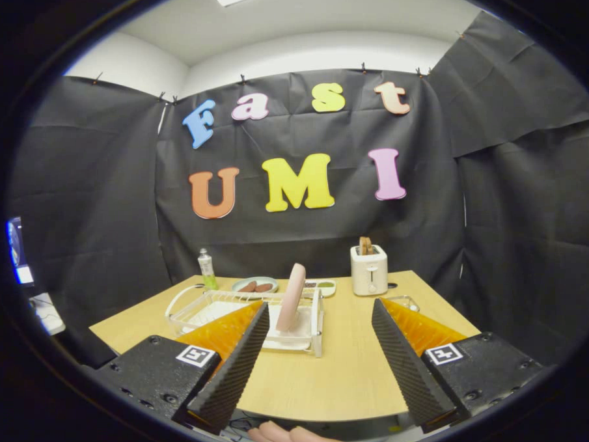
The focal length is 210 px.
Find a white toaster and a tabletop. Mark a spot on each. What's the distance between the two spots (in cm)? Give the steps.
White toaster: pixel (369, 271), depth ≈ 66.8 cm
Tabletop: pixel (341, 366), depth ≈ 31.8 cm
Difference across the image ≈ 18.4 cm
Depth difference = 66.8 - 31.8 = 35.0 cm
Distance = √(difference across the image² + depth difference²) = √(18.4² + 35.0²) = 39.5 cm
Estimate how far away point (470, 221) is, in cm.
92.0
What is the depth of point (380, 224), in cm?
102.0
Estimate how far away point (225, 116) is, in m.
1.013
